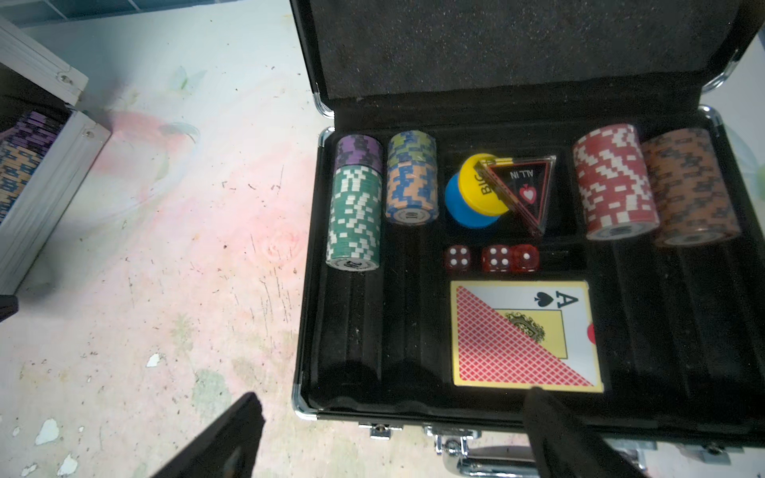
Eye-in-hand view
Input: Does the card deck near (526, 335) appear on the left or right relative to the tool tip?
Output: right
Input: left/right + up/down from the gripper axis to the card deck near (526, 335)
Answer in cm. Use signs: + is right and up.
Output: [8.9, -4.1]
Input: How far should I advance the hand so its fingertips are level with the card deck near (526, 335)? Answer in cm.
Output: 7.0
